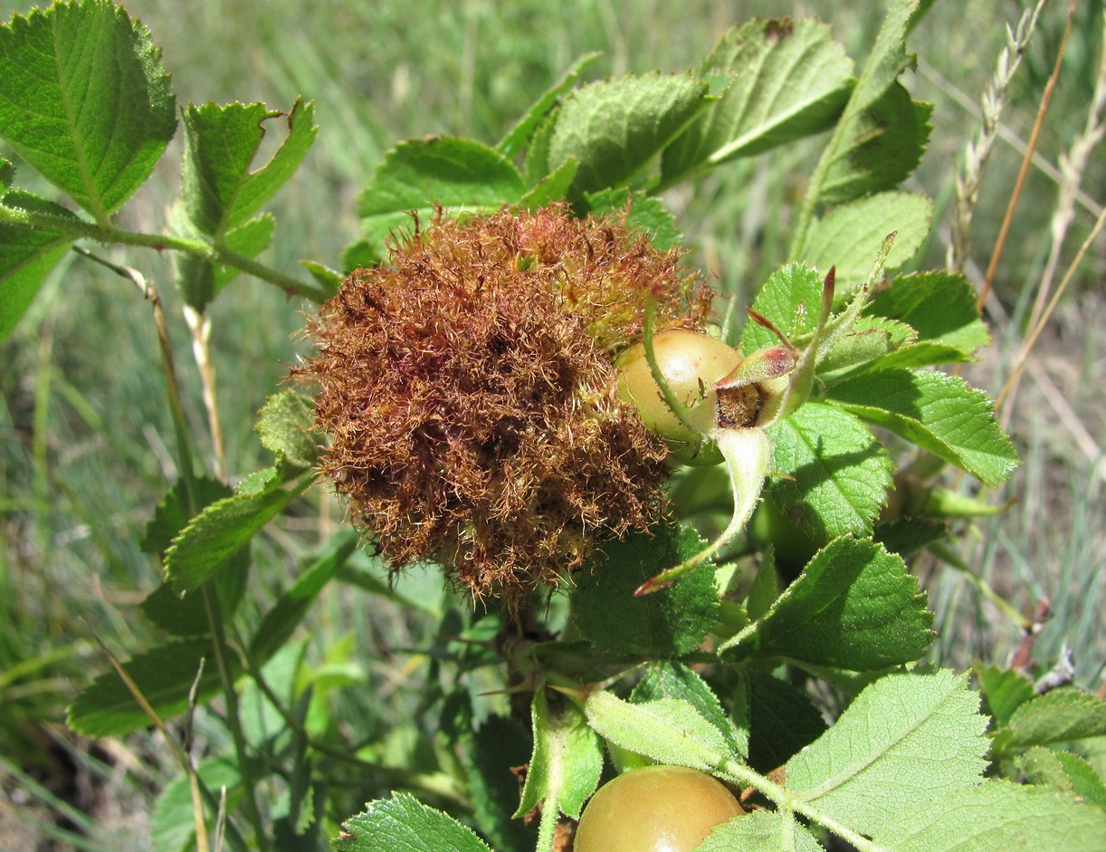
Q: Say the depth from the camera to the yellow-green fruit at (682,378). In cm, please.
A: Looks like 13.3 centimeters.
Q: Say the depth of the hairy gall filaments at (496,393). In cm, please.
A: Looks like 13.5 centimeters.
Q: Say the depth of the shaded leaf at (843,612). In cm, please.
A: Looks like 14.1 centimeters.
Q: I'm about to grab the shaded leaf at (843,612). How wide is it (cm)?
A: Close to 1.4 centimeters.
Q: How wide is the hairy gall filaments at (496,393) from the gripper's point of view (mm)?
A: Just about 41 millimeters.
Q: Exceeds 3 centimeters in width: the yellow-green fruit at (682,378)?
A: nope
